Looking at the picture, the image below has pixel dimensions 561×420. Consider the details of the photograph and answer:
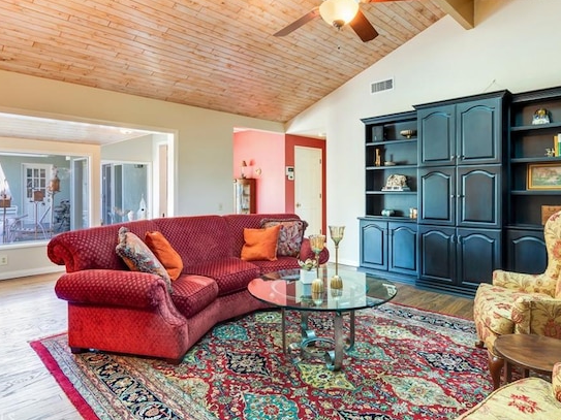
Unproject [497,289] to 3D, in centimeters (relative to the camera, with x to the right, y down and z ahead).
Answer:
(163, 60, 265)

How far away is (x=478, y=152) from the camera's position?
13.3 feet

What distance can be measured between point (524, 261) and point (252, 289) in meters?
3.10

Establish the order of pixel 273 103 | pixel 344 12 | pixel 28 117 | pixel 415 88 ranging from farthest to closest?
pixel 273 103
pixel 415 88
pixel 28 117
pixel 344 12

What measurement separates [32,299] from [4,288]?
2.93ft

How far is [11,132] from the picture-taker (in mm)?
5222

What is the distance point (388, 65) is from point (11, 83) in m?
4.83

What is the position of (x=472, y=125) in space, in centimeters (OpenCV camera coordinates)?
(223, -98, 407)

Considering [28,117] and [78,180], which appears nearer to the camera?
[28,117]

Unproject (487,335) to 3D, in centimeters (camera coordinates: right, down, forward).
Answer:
(135, 82, 230)

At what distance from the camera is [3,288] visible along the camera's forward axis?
15.4 ft

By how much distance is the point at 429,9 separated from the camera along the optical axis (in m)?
4.52

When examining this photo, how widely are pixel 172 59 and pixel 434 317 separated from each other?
4134 mm

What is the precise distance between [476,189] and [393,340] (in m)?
2.25

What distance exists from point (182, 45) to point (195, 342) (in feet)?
10.8

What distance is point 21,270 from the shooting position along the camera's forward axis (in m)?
5.41

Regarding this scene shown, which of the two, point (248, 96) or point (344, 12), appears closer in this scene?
point (344, 12)

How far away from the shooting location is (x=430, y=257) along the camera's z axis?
14.7 feet

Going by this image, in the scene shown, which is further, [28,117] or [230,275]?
[28,117]

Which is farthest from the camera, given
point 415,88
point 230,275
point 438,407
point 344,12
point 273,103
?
point 273,103

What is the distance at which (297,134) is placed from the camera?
278 inches

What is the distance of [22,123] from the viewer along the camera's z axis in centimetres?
467

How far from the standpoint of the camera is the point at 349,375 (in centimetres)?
231
